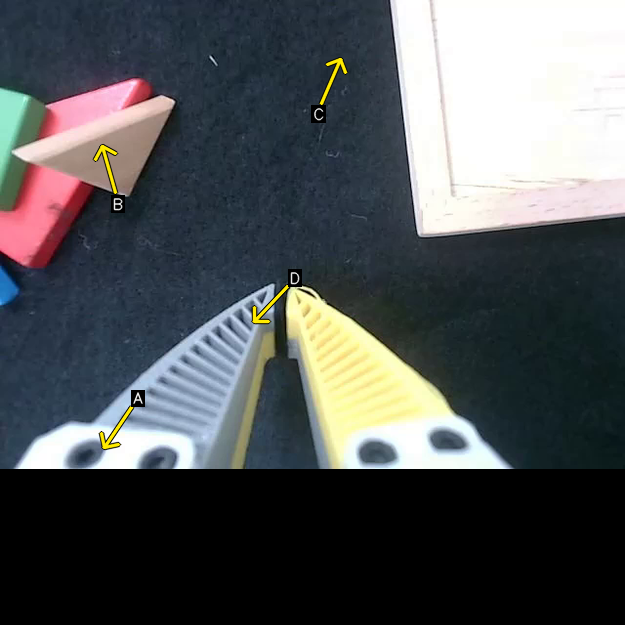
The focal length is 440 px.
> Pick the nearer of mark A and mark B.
Mark A.
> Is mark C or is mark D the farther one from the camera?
Mark C.
